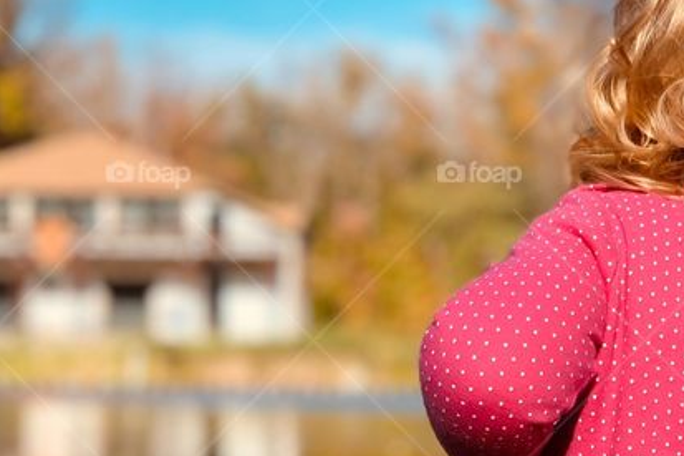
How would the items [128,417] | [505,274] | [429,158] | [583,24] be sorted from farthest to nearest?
1. [429,158]
2. [583,24]
3. [128,417]
4. [505,274]

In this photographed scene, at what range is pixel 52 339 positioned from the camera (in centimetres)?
2288

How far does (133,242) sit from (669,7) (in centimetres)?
2626

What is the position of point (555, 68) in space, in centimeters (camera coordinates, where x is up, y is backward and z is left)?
(199, -1880, -267)

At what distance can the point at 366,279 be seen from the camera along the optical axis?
24.2 meters

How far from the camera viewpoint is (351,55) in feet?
89.0

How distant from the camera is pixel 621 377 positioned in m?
1.25

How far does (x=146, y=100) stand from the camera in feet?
95.6

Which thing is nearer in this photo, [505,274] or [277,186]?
[505,274]

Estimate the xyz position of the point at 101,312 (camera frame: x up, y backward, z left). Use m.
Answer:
(-1.51, -27.58, 4.30)

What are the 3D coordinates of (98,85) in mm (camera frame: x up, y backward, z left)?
(2711, -29124, 4613)

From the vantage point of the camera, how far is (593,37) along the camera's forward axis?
17838 mm

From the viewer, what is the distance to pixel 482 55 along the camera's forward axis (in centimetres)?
1984

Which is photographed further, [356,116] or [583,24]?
[356,116]

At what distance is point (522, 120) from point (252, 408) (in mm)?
4895

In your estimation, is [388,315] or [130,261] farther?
[130,261]

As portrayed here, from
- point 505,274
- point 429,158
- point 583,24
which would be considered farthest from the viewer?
point 429,158

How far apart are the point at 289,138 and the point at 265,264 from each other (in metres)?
4.13

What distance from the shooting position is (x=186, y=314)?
27.2m

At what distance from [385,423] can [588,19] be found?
6.56 meters

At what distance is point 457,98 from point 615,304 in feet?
63.0

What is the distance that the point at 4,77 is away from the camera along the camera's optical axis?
3009 centimetres

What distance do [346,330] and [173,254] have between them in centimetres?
631
